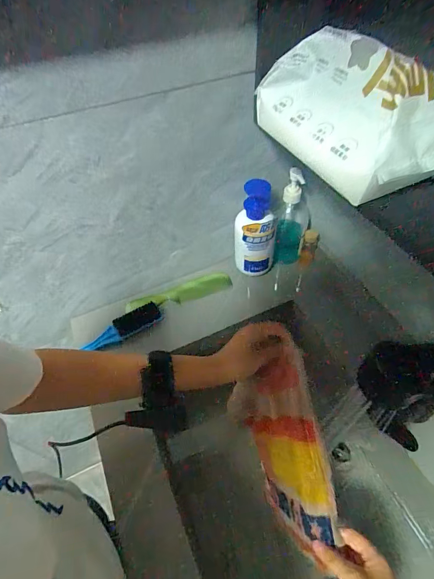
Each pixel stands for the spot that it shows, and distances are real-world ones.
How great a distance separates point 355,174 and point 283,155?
0.252m

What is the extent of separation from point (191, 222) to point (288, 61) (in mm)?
278

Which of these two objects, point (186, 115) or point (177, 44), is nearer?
point (177, 44)

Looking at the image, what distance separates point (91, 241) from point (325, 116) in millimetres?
372

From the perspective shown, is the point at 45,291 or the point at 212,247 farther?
the point at 212,247

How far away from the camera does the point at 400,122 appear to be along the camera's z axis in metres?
0.295

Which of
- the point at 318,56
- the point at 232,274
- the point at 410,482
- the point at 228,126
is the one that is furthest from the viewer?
the point at 232,274

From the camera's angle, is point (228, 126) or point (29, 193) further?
point (228, 126)

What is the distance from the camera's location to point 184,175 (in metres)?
0.512

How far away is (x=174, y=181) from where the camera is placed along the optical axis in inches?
20.12

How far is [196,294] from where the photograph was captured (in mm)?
649

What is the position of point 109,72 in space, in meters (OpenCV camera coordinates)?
(-0.116, -0.232, 0.357)

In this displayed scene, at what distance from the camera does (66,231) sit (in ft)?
1.603

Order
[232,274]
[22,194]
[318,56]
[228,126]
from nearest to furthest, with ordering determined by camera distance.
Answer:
1. [318,56]
2. [22,194]
3. [228,126]
4. [232,274]

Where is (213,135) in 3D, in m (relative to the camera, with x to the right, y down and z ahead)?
(-0.005, -0.224, 0.484)

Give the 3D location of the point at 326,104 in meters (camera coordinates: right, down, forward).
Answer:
(0.120, -0.203, 0.365)

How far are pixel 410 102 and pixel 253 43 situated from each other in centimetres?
21.3

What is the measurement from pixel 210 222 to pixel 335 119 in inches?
11.42

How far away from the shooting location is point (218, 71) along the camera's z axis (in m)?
0.418

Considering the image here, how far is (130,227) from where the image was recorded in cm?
53.2

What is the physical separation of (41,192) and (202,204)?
24.5 centimetres

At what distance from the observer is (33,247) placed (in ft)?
1.591

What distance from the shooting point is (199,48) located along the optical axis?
384mm
